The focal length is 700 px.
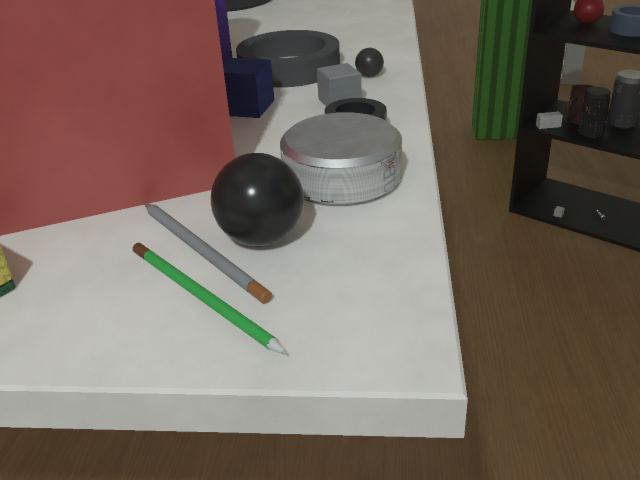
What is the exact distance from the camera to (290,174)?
0.413 meters

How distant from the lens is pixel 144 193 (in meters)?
0.482

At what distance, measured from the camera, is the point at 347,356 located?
0.348 metres

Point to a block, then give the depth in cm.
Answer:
[248, 86], 58.8 cm

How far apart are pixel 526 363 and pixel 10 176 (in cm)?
131.3

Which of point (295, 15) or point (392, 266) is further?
point (295, 15)

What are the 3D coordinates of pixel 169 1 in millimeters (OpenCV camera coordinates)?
(-91, -145, 425)

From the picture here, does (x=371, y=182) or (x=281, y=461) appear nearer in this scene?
(x=371, y=182)

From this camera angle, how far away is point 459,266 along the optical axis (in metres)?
1.857

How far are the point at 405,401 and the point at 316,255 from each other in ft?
0.410

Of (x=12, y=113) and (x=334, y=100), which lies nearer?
(x=12, y=113)

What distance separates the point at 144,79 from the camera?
443 mm

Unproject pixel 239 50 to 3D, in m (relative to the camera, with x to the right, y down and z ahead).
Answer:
(-0.079, -0.186, 0.685)

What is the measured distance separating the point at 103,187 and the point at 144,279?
0.093 metres

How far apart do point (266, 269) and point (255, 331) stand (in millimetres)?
64

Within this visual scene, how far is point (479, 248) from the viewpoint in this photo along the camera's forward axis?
75.70 inches

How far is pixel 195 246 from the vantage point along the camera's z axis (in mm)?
427

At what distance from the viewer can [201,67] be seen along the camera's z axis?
0.452m
